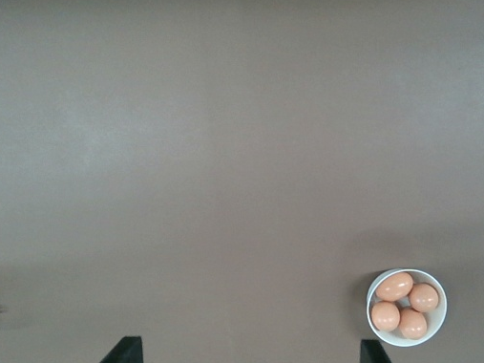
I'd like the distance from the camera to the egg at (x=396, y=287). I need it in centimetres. 53.4 centimetres
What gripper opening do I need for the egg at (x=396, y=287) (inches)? 1.4 inches
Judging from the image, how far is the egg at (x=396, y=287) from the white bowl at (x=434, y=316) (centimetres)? 8.1 centimetres
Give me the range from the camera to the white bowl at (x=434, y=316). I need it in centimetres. 55.0 centimetres
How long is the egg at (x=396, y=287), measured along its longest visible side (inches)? 2.2 inches
